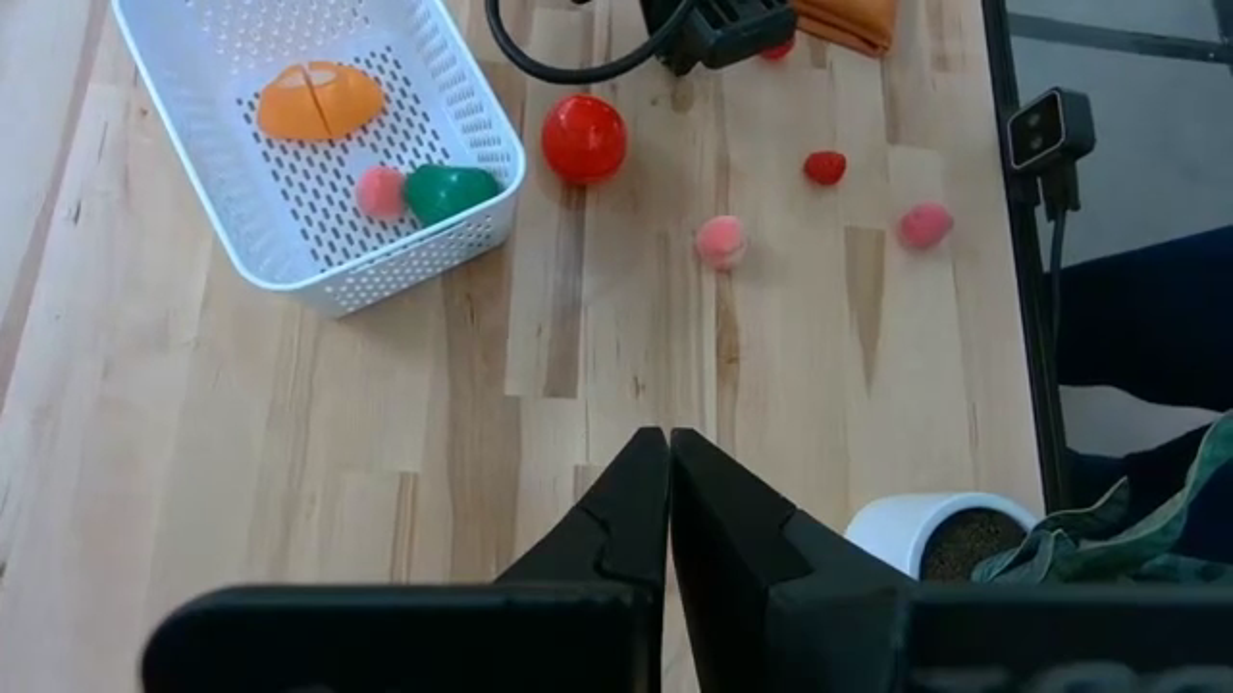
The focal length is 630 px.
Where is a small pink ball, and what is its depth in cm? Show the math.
Position in the image: (378, 189)
Endpoints: (381, 166), (381, 218)
Apparent size = 218 - 166 = 52 px
Real size ≈ 3.0 cm
Distance = focal length * real size / apparent size = 630 * 3.0 / 52 = 36.3 cm
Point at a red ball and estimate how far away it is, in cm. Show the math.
Position in the image: (584, 126)
Endpoints: (542, 139), (625, 139)
Apparent size = 625 - 542 = 83 px
Real size ≈ 5.2 cm
Distance = focal length * real size / apparent size = 630 * 5.2 / 83 = 39.5 cm
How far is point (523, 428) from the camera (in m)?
0.375
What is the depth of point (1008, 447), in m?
0.424
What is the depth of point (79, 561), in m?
0.324
